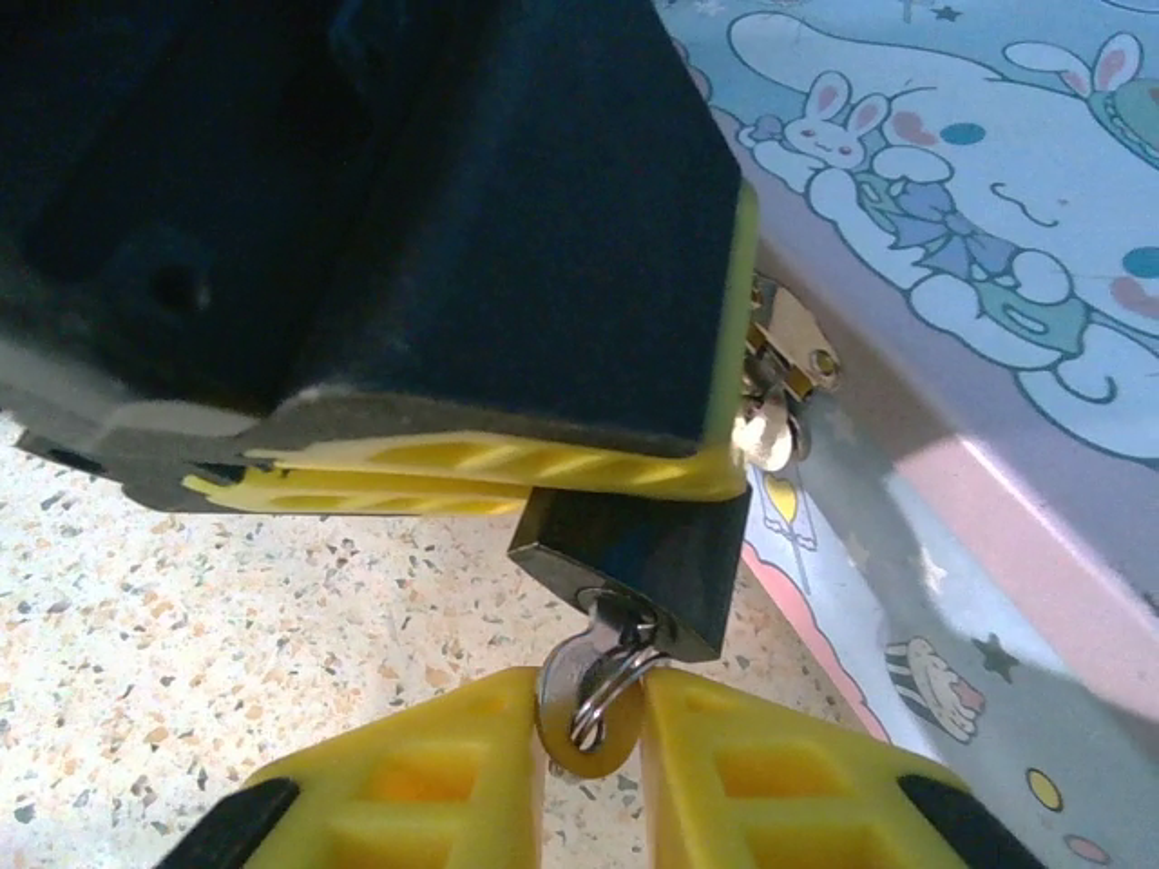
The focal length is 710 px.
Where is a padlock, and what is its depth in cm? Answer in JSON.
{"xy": [634, 553], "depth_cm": 8.5}
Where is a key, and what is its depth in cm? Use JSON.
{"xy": [605, 650], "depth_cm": 8.8}
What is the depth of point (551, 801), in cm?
13.2
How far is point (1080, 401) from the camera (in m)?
0.087
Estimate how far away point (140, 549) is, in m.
0.162
